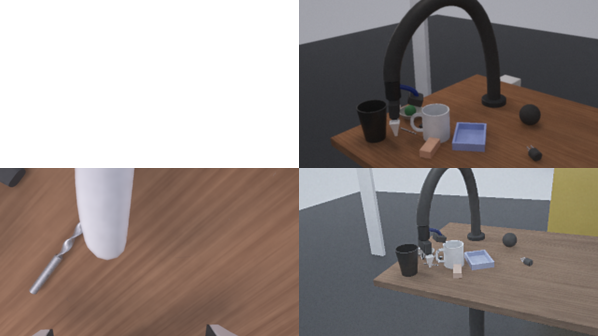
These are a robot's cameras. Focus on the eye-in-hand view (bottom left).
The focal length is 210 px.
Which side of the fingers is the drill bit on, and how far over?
Left: 0.041 metres.

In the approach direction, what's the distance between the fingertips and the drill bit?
0.029 metres.

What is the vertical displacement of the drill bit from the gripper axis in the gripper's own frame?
Up: 0.027 metres.

